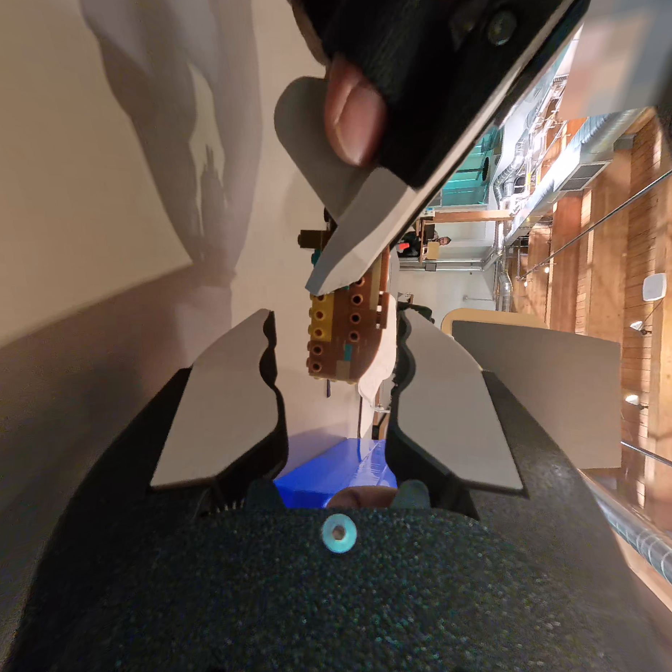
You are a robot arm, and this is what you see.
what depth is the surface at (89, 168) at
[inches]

Around 3.4 in.

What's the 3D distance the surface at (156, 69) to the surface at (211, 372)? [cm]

Around 11.4 cm.

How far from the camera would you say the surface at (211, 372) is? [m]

Around 0.089 m.

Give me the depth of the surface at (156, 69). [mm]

Around 106 mm.

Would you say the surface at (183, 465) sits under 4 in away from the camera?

Yes.

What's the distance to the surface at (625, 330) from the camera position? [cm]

Around 371.0 cm.

